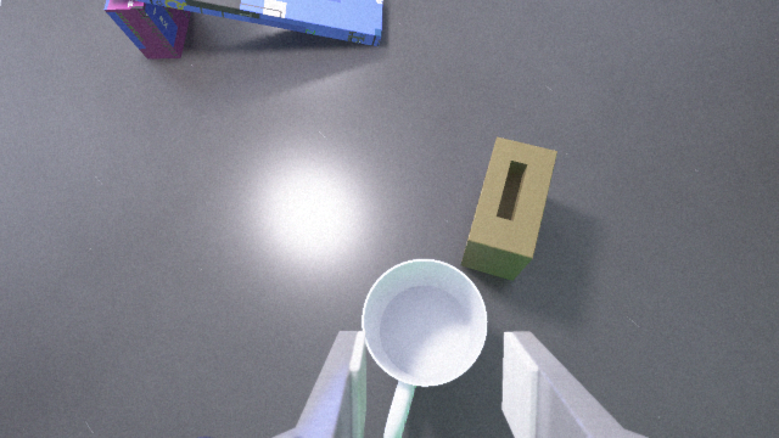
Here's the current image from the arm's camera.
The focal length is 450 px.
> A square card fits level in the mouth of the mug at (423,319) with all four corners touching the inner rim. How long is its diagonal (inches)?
2.8
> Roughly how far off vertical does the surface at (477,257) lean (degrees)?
0
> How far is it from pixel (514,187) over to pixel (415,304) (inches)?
4.4
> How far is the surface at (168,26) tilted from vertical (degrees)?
0
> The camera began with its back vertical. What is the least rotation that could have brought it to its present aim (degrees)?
70
